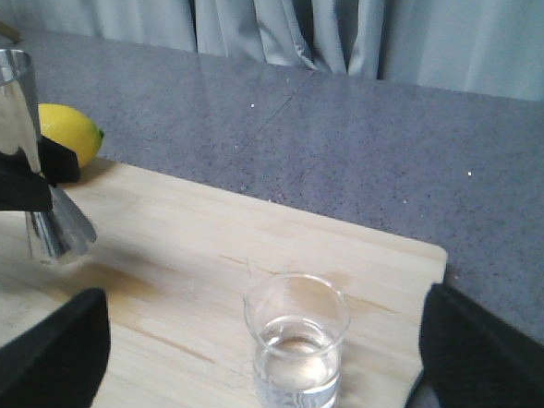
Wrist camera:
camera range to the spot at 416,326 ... 27 centimetres.
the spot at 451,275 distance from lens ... 33 centimetres.
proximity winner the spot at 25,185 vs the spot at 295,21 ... The spot at 25,185.
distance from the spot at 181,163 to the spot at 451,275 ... 27 centimetres.
